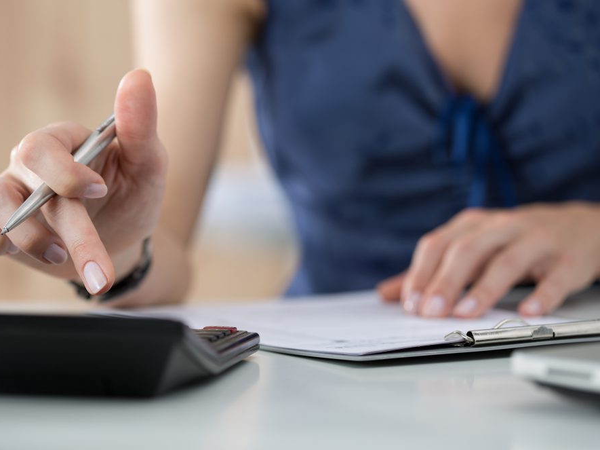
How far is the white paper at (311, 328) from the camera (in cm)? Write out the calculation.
Endpoints: (144, 316), (559, 316)
True size ≈ 23.4 cm
Size in pixels = 559 − 144 = 415 px
Focal length ≈ 1520 px
Depth = focal length × true size ÷ size in pixels = 1520 × 23.4 ÷ 415 = 85.7 cm
